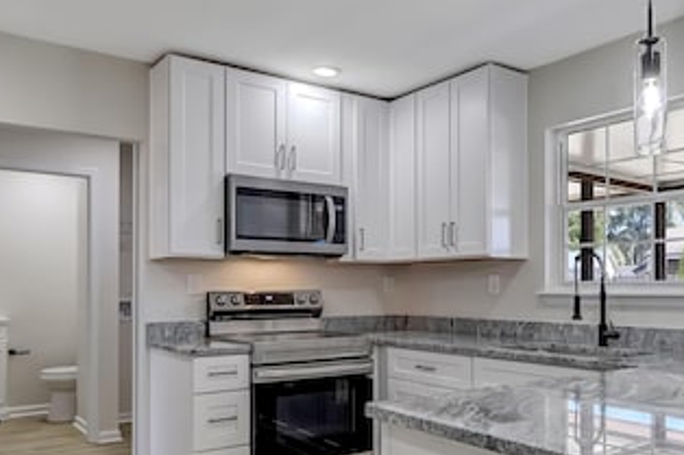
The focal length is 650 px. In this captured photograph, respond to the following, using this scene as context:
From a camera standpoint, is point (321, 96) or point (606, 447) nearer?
point (606, 447)

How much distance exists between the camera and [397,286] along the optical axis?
4.63 meters

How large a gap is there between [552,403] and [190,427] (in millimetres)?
2174

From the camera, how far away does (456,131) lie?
3.80 meters

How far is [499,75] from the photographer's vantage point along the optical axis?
3652mm

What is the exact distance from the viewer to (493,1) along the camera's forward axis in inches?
113

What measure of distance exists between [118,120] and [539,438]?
317 centimetres

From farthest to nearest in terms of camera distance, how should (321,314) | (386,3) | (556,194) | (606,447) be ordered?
(321,314), (556,194), (386,3), (606,447)

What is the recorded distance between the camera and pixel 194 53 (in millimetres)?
3619

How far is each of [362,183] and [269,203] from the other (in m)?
0.71

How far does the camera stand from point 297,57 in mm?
3638

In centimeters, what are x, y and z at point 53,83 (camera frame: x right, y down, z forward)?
(-146, -72, 353)

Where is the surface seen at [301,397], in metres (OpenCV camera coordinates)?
(-0.21, 0.92, 3.43)

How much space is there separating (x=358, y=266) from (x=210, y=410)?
1.64 metres

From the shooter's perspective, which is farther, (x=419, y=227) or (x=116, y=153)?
(x=116, y=153)

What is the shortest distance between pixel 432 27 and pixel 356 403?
205 cm

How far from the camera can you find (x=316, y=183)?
13.1 feet

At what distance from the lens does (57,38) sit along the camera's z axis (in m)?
3.46

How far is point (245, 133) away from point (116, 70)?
0.75 m

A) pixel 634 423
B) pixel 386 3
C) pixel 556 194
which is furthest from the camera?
pixel 556 194

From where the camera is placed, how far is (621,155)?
333cm

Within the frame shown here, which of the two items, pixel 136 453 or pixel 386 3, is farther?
pixel 136 453

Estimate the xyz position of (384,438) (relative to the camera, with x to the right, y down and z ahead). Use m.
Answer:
(0.11, 0.53, 1.57)
